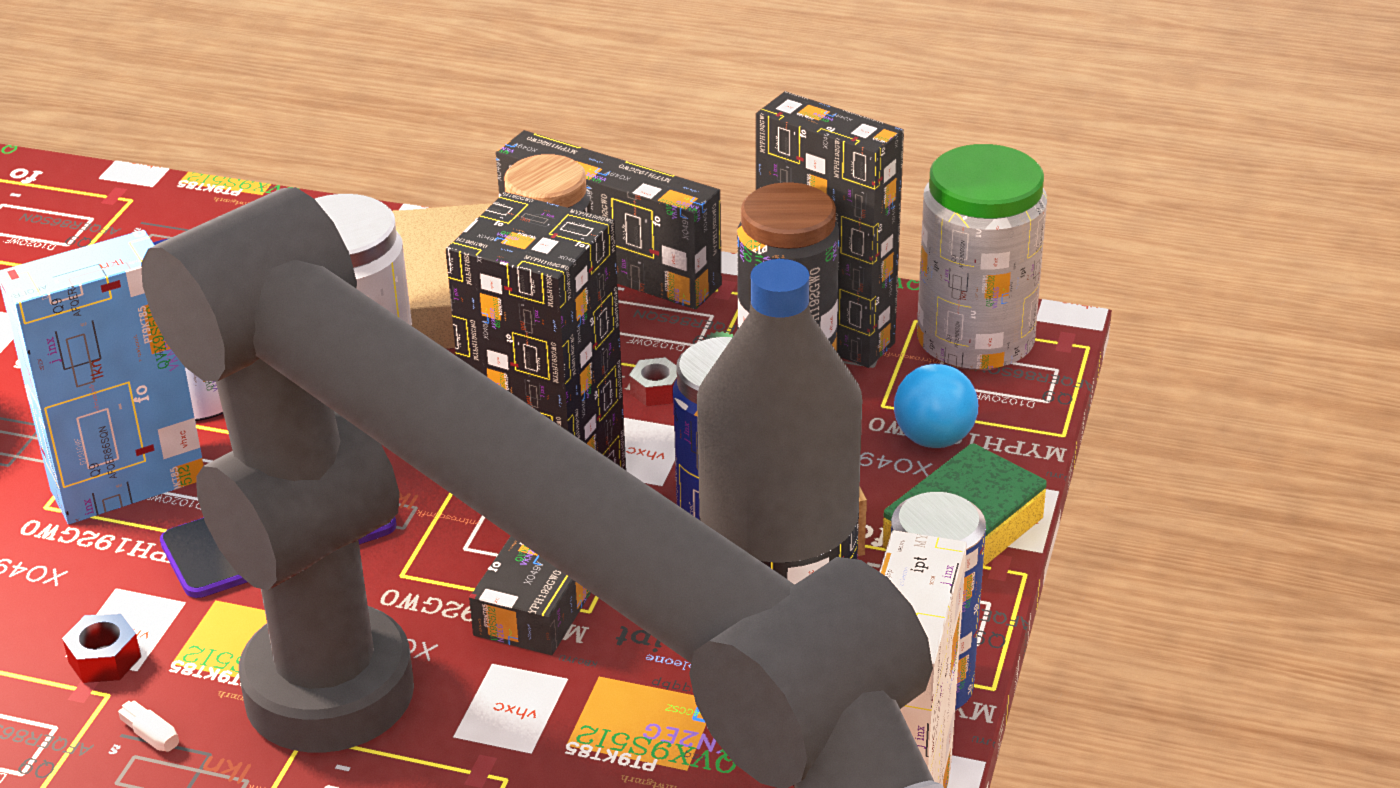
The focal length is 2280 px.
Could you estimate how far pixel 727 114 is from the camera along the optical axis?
3.685m

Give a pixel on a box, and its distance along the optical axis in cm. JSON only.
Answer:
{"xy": [525, 601], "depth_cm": 138.2}

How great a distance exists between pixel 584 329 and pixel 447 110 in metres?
2.364

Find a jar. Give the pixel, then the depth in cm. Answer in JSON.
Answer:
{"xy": [981, 256], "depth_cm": 155.4}

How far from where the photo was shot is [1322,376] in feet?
10.141

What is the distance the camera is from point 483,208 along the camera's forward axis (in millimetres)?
1732

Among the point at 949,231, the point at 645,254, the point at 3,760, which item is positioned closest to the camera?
the point at 3,760

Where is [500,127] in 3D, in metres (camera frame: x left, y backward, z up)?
(0.321, -3.664, 0.429)

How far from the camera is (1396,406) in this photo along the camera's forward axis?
3035 millimetres

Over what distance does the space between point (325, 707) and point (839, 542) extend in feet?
1.041

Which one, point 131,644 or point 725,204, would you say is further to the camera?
point 725,204

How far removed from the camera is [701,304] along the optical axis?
1690 millimetres

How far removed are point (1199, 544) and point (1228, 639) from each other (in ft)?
0.562

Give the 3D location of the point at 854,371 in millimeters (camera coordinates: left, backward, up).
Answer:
(-110, -1621, 16)

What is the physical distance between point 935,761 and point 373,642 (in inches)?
13.92

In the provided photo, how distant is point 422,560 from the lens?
1.465m

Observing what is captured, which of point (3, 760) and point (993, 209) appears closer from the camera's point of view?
point (3, 760)

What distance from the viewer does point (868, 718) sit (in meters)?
1.024

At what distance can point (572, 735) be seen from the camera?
1338 millimetres
